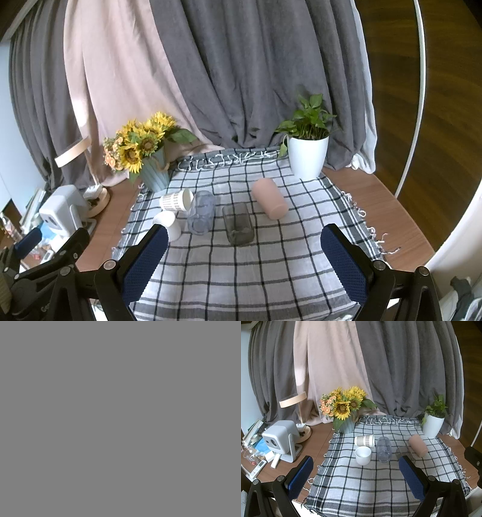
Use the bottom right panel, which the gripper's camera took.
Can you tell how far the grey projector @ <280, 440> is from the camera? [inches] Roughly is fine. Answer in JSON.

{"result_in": 14}

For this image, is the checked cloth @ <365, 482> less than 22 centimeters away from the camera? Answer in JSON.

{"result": false}

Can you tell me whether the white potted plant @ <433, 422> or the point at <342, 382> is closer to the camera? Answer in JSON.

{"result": "white potted plant @ <433, 422>"}

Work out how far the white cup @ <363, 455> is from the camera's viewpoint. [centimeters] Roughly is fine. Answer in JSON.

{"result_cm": 42}

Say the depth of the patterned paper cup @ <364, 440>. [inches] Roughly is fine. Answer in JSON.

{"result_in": 20}

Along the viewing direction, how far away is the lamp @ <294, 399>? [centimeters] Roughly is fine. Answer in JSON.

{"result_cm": 46}

